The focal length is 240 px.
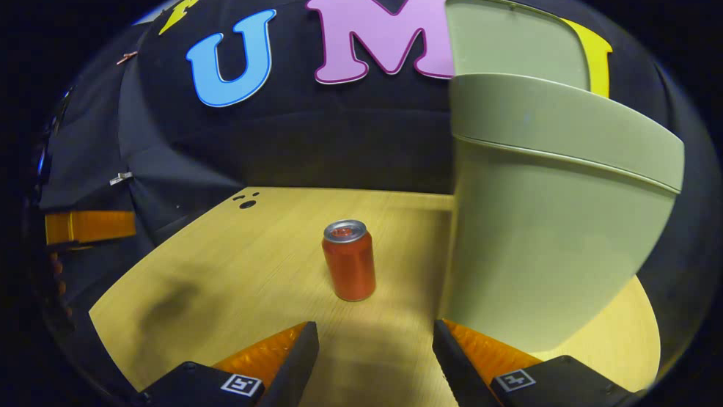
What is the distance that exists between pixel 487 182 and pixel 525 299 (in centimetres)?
11.5

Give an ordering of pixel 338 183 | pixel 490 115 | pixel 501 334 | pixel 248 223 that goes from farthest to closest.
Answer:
pixel 338 183, pixel 248 223, pixel 501 334, pixel 490 115

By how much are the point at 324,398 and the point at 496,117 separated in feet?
1.049

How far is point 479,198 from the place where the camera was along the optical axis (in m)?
0.130

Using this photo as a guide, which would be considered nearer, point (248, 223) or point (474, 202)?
point (474, 202)

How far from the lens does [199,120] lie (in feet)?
2.035

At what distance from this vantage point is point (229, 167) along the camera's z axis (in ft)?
2.514

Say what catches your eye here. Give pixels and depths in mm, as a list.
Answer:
- pale wood-grain desk [254,264]: 431 mm
- light green plastic bin [547,249]: 114 mm

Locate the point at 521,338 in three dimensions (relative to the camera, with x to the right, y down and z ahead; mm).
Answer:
(165, 152, 162)

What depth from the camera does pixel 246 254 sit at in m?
0.464

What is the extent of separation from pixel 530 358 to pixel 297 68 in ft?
2.154

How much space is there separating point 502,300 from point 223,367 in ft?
0.640

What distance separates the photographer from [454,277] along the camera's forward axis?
0.591 feet

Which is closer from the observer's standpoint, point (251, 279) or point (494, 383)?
point (494, 383)

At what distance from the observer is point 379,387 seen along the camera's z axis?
0.182m

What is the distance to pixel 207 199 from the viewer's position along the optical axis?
83.1 cm

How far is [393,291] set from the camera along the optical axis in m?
0.329

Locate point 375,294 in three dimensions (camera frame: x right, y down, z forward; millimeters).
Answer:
(21, 152, 326)
